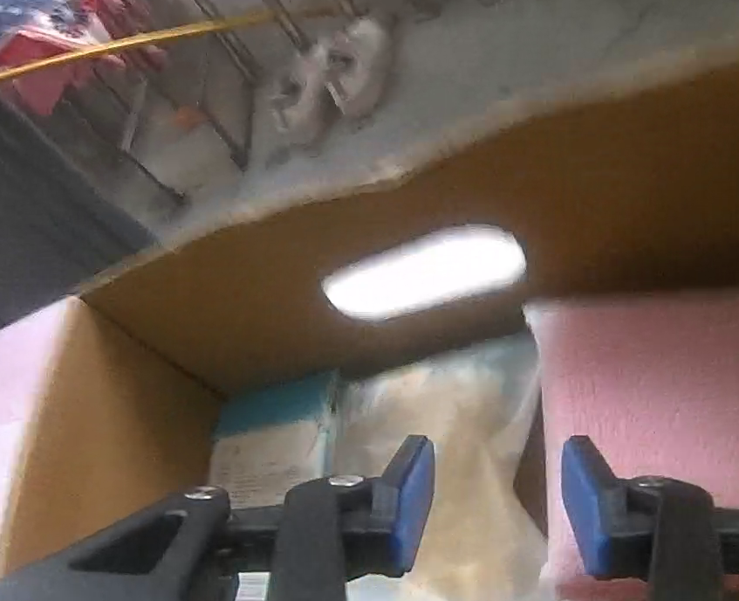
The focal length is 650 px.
i need the depth for point <221, 265>
(in centimetres) Number only.
Answer:
25.3
Under 14cm from the camera, point <85, 504>?
Answer:
nope
What depth does the camera see point <279, 107> at (centimetres)? Number only.
Answer:
121.8
Is the gap between the camera and point <296, 32> smaller than 100cm?
Answer:
nope
